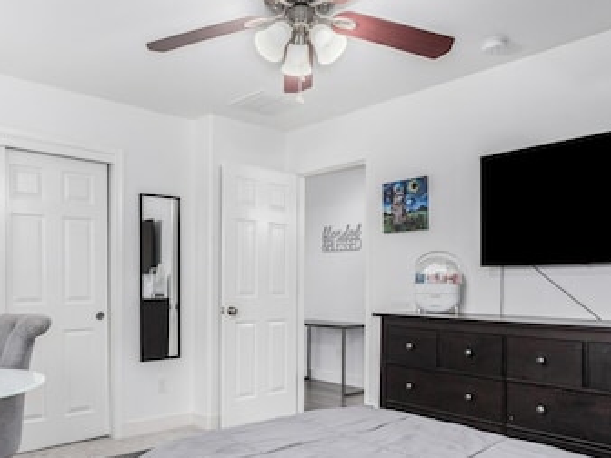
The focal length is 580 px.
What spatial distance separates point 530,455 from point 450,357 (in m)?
1.57

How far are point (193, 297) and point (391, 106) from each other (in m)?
2.09

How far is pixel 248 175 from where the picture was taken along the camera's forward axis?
15.5ft

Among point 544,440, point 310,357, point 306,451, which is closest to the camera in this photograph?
point 306,451

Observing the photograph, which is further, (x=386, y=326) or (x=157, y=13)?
(x=386, y=326)

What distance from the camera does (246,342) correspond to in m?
4.58

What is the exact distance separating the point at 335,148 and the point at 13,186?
2.40m

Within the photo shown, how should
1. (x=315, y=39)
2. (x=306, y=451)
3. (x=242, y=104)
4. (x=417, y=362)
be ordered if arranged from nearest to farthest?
1. (x=306, y=451)
2. (x=315, y=39)
3. (x=417, y=362)
4. (x=242, y=104)

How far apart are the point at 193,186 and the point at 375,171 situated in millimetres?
1458

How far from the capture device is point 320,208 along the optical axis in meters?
6.91

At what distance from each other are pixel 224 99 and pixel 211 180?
671 mm

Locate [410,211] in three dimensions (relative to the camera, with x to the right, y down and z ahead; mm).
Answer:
(717, -110, 4084)

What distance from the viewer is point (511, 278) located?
3.52 metres

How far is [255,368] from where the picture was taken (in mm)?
4625

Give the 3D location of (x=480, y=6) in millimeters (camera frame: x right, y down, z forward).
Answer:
(831, -1055, 2912)

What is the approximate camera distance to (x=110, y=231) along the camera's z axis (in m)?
4.23

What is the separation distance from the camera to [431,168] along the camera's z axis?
4005mm

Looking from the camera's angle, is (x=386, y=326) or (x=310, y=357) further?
(x=310, y=357)

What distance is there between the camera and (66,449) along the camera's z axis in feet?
12.3

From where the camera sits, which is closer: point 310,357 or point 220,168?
point 220,168

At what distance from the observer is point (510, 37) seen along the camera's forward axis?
3.26 m

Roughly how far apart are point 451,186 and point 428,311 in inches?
33.8

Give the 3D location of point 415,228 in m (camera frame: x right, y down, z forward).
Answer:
(0.75, 0.00, 4.05)
